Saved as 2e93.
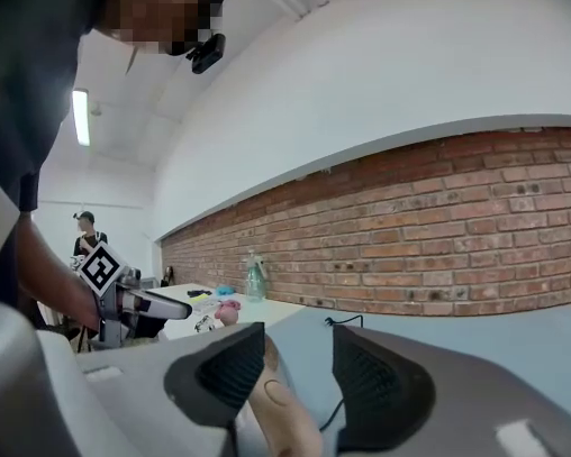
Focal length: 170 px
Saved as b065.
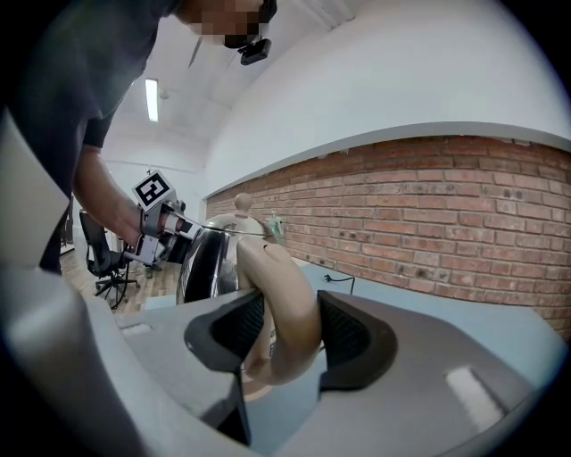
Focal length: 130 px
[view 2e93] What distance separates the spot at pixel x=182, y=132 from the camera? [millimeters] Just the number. 1924
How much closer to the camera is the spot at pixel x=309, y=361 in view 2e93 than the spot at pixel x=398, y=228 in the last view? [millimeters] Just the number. 117
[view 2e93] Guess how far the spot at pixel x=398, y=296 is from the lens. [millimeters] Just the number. 531
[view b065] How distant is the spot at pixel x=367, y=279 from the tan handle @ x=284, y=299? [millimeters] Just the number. 629
